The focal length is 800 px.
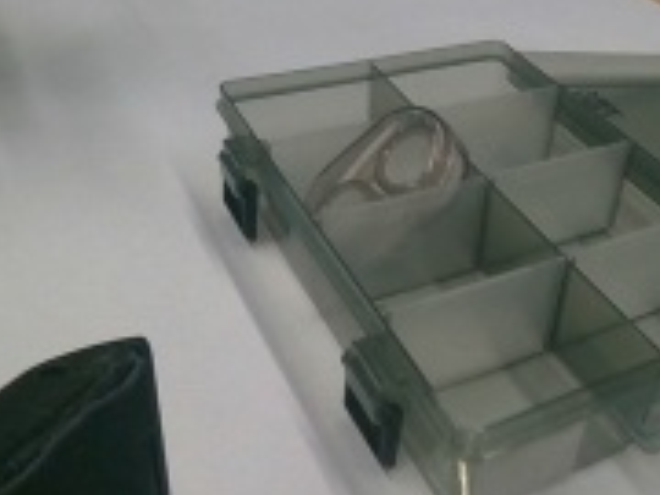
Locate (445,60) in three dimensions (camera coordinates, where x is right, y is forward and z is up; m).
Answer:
(0.052, 0.354, 0.082)

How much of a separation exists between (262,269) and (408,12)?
255 mm

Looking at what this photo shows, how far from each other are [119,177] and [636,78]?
0.827 feet

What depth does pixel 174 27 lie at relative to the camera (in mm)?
474

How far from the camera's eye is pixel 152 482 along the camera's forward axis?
8.7 centimetres

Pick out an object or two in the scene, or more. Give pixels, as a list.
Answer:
- grey see-through compartment box (570, 313)

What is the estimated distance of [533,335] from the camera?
250 millimetres

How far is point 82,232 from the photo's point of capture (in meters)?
0.325

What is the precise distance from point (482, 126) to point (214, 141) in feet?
0.409

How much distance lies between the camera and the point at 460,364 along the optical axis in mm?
246

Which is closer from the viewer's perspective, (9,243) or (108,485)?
(108,485)

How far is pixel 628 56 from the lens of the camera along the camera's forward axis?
0.395m

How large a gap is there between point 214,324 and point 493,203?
10.3cm

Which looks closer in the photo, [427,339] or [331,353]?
[427,339]

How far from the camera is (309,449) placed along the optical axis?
237 millimetres

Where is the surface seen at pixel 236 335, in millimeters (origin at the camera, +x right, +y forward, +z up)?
(-30, 276, -30)

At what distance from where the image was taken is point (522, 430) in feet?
0.612

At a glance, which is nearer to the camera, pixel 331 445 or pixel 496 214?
pixel 331 445
